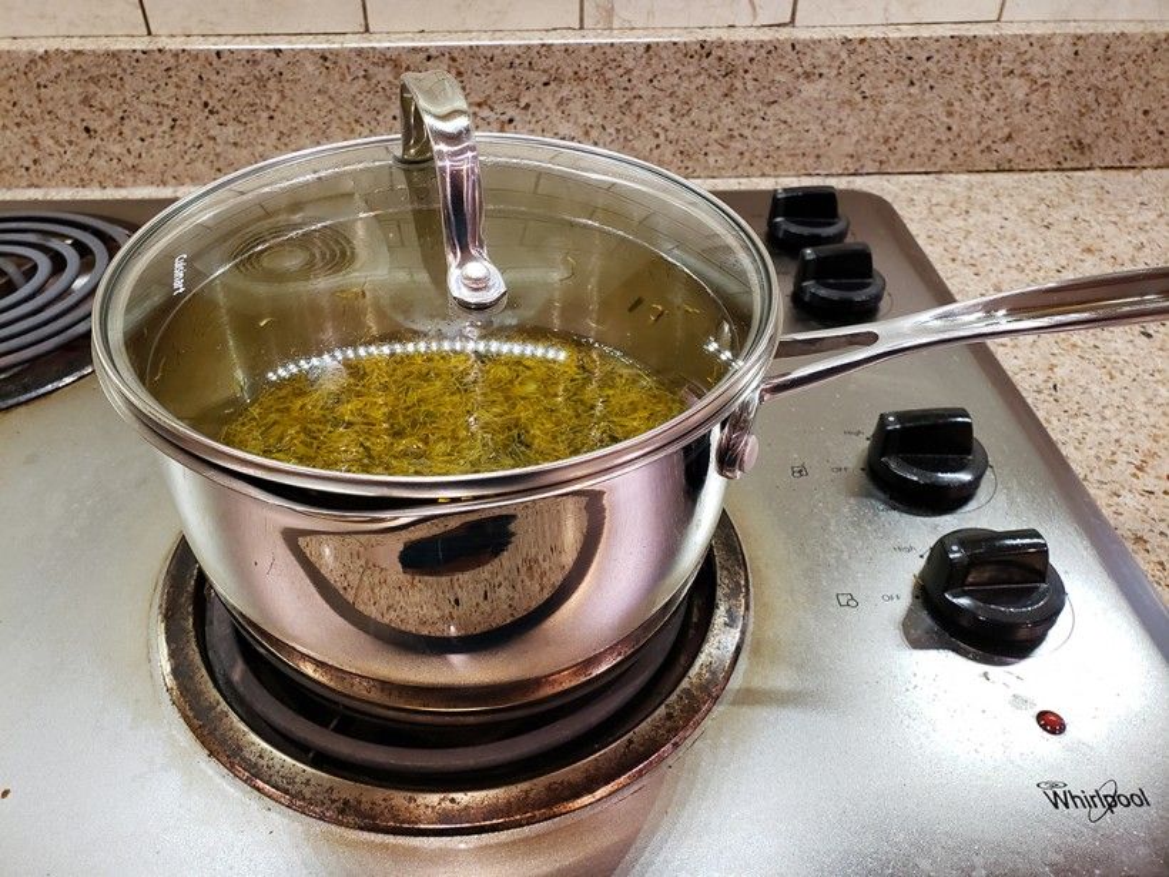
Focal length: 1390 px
Point (632,322) appears at a camera distance of 471mm.
In camera coordinates, the pot handle at (455,181) has a depth of 410mm.
The pot rim lies at roughly 330mm from the camera.
The black control knob at (992,588) is at a depth of 437mm.
The distance separating the pot handle at (455,181) and the glass pot lid at (431,297) is roughly 61mm.
Along the camera's viewing axis, the glass pot lid is 463mm out.
